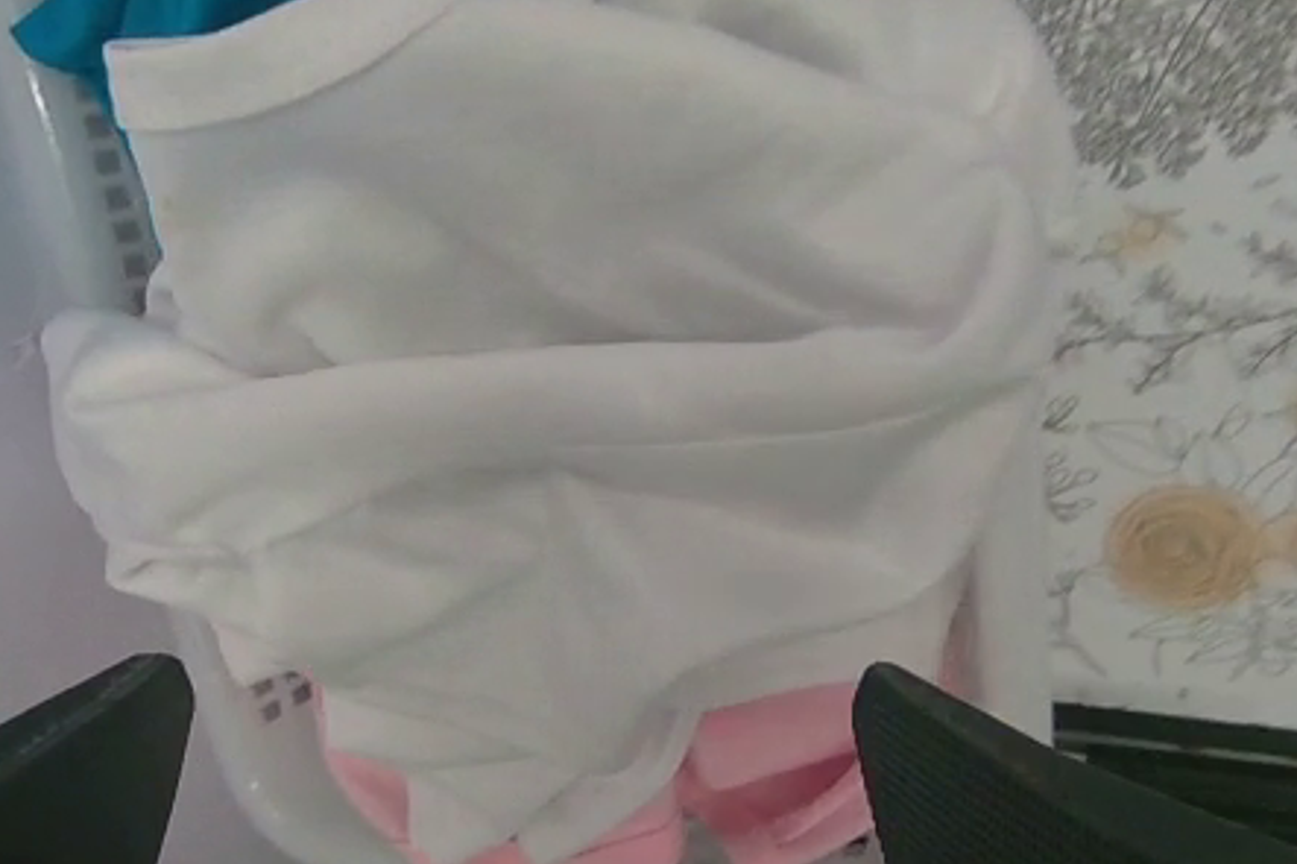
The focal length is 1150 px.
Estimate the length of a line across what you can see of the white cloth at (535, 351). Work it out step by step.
Actual size ≈ 23.2 cm
Edges: (111, 567), (1049, 91)
Size in the image = sqrt((1049 - 111)^2 + (567 - 91)^2) = 1052 px
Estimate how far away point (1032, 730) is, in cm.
26.8
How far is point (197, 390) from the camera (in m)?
0.243
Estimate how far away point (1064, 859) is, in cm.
9.0
